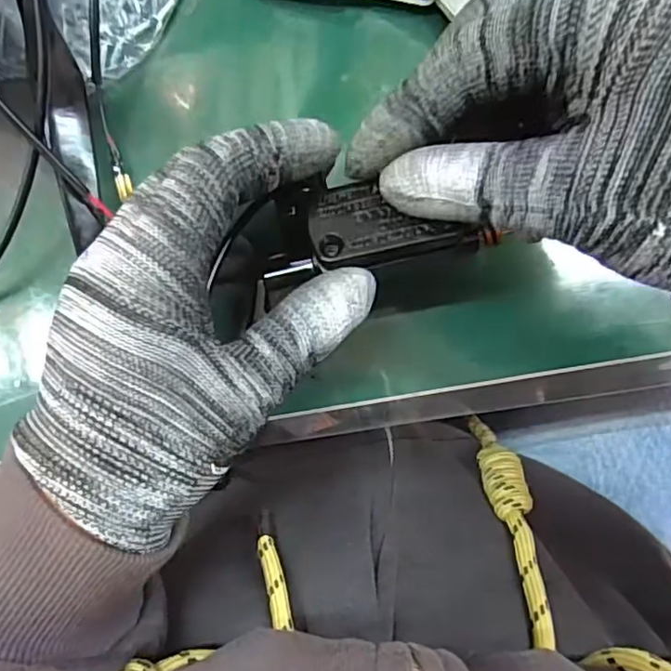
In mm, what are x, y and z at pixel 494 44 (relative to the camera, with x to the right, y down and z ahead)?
(42, -77, 171)

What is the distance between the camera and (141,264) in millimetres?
167

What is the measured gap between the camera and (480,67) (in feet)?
0.574

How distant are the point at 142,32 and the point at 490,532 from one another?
0.880 ft

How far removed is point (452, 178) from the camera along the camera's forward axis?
0.181 m

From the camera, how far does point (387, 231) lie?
200mm

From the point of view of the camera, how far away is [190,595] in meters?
0.259

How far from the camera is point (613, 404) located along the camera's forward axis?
450mm

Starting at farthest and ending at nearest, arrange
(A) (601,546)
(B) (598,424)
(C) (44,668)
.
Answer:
(B) (598,424) → (A) (601,546) → (C) (44,668)

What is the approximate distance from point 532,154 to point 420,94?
1.52 inches

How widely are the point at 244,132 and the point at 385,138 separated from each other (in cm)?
4.3

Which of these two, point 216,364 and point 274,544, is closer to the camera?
point 216,364

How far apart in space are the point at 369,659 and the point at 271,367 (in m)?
0.089

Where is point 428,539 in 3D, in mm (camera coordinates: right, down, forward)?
(42, 94, 268)

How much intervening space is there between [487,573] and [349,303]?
144mm

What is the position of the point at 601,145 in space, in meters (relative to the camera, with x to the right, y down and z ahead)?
(0.065, -0.046, 0.157)

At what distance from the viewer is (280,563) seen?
0.253m

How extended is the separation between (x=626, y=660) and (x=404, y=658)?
0.269 feet

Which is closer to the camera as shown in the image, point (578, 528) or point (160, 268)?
point (160, 268)

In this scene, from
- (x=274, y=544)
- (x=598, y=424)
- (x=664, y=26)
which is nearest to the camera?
(x=664, y=26)

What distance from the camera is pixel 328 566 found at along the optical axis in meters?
0.249

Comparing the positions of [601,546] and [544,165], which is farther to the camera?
[601,546]

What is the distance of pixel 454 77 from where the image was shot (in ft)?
0.589
